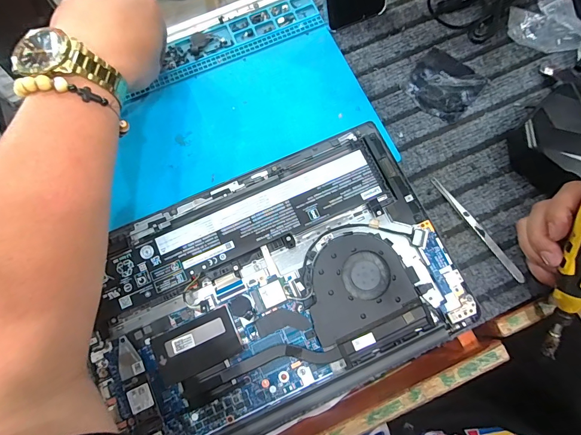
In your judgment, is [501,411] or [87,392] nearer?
[87,392]

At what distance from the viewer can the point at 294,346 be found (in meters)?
0.322

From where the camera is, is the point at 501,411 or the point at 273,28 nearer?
the point at 273,28

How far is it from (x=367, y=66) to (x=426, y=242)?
0.220 metres

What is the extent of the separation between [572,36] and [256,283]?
466 mm

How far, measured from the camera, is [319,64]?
1.347ft

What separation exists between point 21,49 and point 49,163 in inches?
3.86

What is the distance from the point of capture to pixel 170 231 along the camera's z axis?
34.9 cm

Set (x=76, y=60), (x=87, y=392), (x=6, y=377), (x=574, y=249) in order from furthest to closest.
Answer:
(x=574, y=249) > (x=76, y=60) > (x=87, y=392) > (x=6, y=377)

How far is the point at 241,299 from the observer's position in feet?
1.098

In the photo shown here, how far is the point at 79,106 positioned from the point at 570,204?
389 millimetres

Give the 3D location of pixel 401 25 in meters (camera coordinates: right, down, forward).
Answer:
(0.137, -0.237, 0.424)

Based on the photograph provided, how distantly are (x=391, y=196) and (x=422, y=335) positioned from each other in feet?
0.452

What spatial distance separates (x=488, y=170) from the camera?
1.237 feet

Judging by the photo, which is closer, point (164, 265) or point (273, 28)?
point (164, 265)

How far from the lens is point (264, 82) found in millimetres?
407

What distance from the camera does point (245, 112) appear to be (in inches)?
15.66

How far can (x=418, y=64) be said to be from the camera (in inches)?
16.06

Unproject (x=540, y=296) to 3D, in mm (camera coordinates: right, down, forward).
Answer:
(251, 80, 344)

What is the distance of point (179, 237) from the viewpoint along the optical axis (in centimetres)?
34.7

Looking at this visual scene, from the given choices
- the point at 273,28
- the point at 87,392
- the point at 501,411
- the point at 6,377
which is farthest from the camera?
the point at 501,411

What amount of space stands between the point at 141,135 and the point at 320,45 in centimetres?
23.6

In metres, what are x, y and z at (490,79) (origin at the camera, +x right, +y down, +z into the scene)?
(0.235, -0.162, 0.403)
